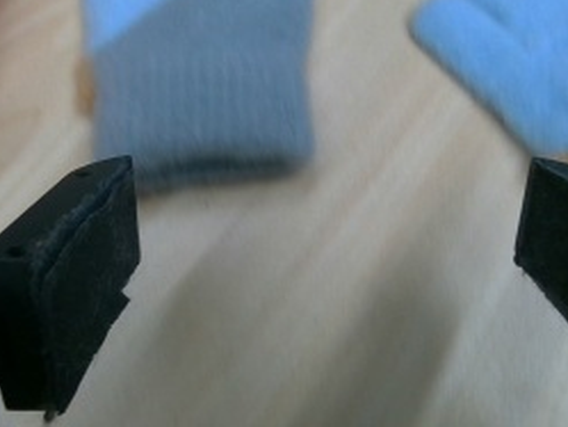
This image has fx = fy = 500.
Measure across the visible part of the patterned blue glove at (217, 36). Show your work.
Actual span ~ 6.9 cm
Edges: (83, 36), (311, 36)
Span in the image = 311 - 83 = 228 px
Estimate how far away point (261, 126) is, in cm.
12.3
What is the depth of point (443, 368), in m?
0.114
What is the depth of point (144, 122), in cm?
12.2
